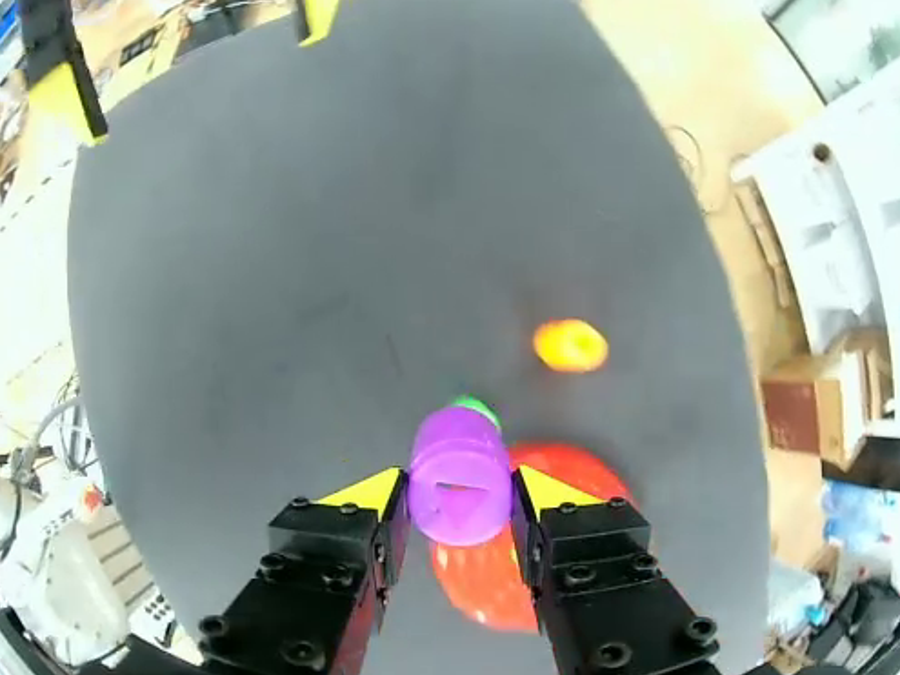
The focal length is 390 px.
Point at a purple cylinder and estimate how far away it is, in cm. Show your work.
Location: (460, 463)
Endpoints: (410, 475), (510, 475)
Size in pixels = 510 - 410 = 100 px
Actual size: about 3.2 cm
Distance = focal length * actual size / size in pixels = 390 * 3.2 / 100 = 12.5 cm
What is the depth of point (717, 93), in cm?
124.8
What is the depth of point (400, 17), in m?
0.307
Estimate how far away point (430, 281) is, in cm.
29.7
